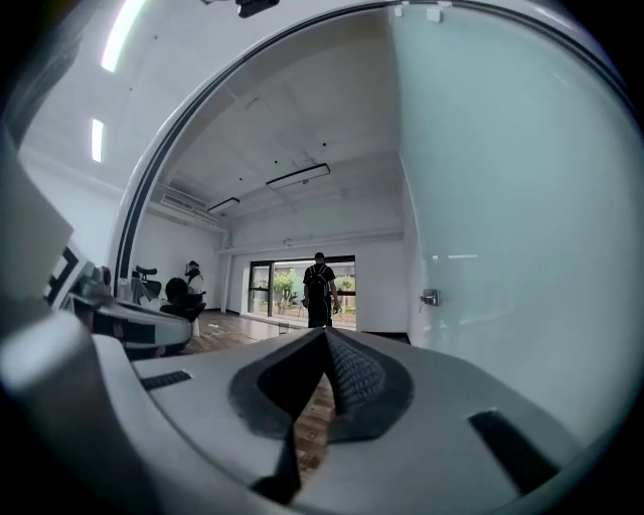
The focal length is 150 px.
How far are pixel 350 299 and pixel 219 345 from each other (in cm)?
299.9

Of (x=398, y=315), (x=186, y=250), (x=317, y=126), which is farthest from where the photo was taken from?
(x=186, y=250)

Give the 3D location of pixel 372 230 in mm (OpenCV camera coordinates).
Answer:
(1149, -505, 3236)

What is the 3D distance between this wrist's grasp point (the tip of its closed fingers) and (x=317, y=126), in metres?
2.932

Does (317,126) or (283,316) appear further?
(283,316)

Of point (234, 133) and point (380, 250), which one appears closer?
point (234, 133)

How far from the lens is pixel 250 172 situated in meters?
3.162

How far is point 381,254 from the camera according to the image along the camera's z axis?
132.08 inches

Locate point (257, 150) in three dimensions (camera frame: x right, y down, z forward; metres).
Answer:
(-1.277, -2.070, 2.563)

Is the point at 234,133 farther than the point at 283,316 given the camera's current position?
No

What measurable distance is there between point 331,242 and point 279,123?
2733 millimetres

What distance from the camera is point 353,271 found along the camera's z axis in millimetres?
3733

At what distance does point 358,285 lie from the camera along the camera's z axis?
3485mm

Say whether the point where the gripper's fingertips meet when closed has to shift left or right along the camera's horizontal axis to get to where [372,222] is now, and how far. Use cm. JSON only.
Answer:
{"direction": "right", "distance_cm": 122.4}

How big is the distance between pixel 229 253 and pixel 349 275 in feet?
14.354

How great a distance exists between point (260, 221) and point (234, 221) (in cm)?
153.6

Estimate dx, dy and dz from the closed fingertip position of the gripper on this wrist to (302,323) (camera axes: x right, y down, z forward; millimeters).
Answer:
(-505, 1881, 3851)

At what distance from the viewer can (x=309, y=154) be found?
8.804 feet

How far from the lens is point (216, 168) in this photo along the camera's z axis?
9.596 feet

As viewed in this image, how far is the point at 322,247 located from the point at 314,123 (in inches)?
112.10

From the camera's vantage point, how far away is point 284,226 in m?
4.456

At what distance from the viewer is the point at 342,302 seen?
3.753 meters

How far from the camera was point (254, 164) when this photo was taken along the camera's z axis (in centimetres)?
292.4

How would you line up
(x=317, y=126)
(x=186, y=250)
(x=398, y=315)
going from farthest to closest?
(x=186, y=250), (x=398, y=315), (x=317, y=126)

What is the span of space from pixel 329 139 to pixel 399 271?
3013mm

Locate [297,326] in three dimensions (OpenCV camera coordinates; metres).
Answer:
(-0.623, 1.930, 3.760)

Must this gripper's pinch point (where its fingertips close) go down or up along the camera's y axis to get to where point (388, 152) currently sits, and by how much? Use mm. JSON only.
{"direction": "up", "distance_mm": 1979}
